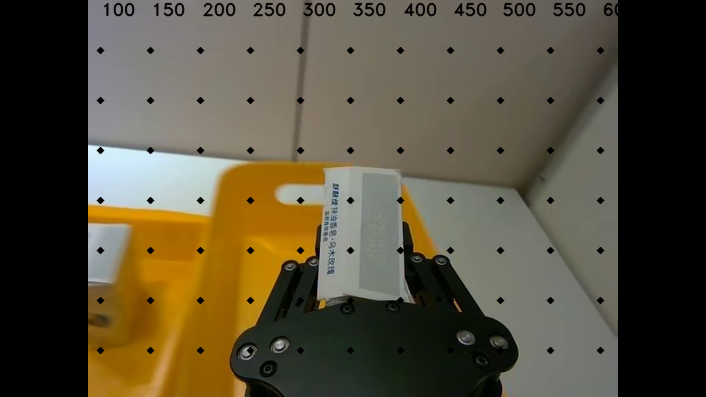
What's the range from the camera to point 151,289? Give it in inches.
13.1 inches from the camera.
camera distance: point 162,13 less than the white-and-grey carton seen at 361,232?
no
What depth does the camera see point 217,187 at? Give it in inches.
The camera is 12.4 inches from point 217,187.
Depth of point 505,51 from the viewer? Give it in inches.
15.9 inches, roughly.
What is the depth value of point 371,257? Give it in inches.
The camera is 5.6 inches from point 371,257.
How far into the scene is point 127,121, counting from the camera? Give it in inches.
Around 19.1 inches.
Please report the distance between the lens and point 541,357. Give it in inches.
Estimated at 15.0 inches.
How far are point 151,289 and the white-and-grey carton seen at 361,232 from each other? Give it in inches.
They're about 11.5 inches apart.
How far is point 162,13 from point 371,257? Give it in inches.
Just about 16.7 inches.
